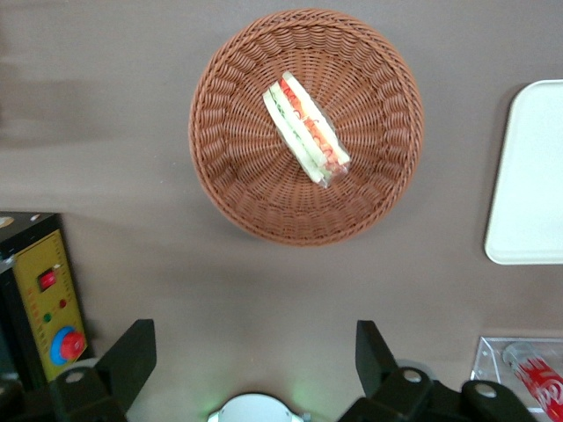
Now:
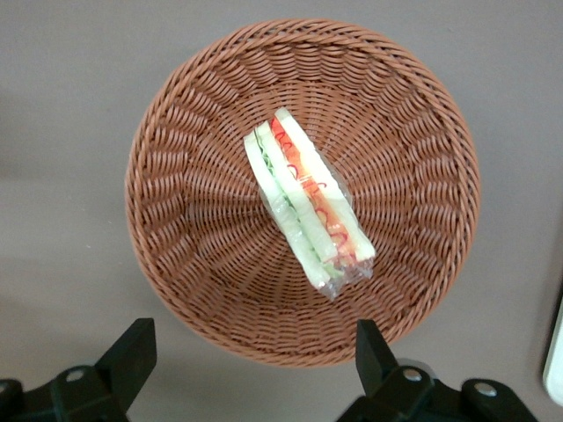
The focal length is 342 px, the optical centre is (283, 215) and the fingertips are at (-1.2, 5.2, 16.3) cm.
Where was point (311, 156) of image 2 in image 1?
[308, 103]
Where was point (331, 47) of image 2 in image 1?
[316, 26]
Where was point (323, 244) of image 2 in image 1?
[318, 157]
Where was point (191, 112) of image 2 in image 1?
[225, 80]
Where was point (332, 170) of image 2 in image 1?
[322, 111]
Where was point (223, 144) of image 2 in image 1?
[248, 100]
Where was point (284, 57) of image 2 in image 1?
[285, 36]
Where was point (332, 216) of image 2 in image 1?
[323, 139]
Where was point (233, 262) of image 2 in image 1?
[262, 182]
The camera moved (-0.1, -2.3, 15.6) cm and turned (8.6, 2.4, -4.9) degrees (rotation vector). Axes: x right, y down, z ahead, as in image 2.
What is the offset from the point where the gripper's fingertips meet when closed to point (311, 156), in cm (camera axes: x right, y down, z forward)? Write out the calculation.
Same point in image 1: (308, 103)
Lens distortion: small, but the parallax is too slight for a reliable depth
Depth by eye ≈ 24.6 cm
Right of the camera = (x - centre x) · depth / focal length = (311 - 283) · 24.6 / 342 = 2.0 cm
Down from the camera = (y - centre y) · depth / focal length = (156 - 215) · 24.6 / 342 = -4.2 cm
Offset = (right, down, depth) - fingertips = (2.0, -4.2, 24.6) - (-1.2, 5.2, 16.3) = (3.2, -9.4, 8.3) cm
Between the fingers? no
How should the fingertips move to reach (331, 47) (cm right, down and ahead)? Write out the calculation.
Same point in image 1: (316, 26)
Lens distortion: small
Without the rotation = (316, 26) rotated by (-8.6, -2.4, 4.9) degrees = (313, 91)
Disparity in y = 91 - 47 = 44 px
Pixels from centre = 91 - 215 = -124 px
Depth = (focal length · move down - pixels from centre · move ahead) / disparity = (342 · (-2.3) - (-124) · 15.6) / 44 = (-786.6 - (-1934.4)) / 44 = 1147.8 / 44 = 26.1 cm
Right of the camera ≈ 3.6 cm
Down from the camera ≈ -13.0 cm
Offset = (right, down, depth) - fingertips = (3.6, -13.0, 26.1) - (-1.2, 5.2, 16.3) = (4.8, -18.2, 9.8) cm
Between the fingers? no
